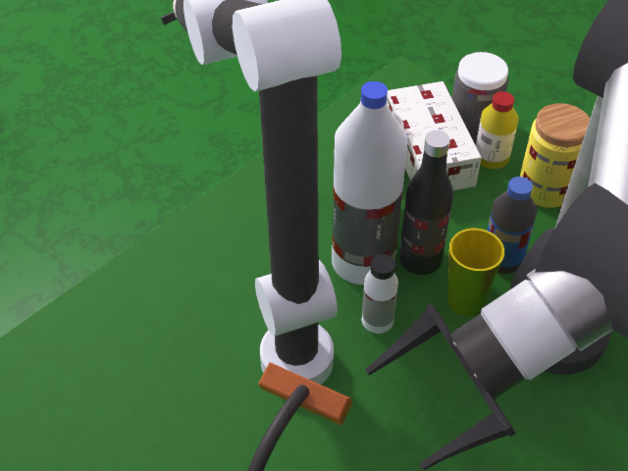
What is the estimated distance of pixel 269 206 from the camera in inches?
38.71

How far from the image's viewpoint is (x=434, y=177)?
3.897 feet

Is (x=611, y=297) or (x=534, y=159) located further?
(x=534, y=159)

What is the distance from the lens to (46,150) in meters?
2.685

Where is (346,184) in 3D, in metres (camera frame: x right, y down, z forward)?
(0.040, -0.061, 1.169)

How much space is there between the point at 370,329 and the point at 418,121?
0.347 metres

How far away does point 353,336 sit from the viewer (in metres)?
1.253

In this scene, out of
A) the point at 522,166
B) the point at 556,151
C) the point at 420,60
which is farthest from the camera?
the point at 420,60

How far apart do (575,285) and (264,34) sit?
1.082 feet

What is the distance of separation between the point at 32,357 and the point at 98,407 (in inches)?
4.69

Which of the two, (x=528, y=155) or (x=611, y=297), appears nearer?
(x=611, y=297)

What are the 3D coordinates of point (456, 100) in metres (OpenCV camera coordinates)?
(0.214, -0.203, 1.443)

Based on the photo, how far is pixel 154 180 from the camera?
102.92 inches

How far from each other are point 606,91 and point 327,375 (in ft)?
1.655

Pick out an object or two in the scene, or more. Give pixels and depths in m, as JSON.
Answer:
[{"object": "cup", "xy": [470, 281], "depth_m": 1.203}]

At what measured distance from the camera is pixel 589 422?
117.2cm

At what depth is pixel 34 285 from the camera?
238.5 centimetres

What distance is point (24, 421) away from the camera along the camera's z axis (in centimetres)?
117.2
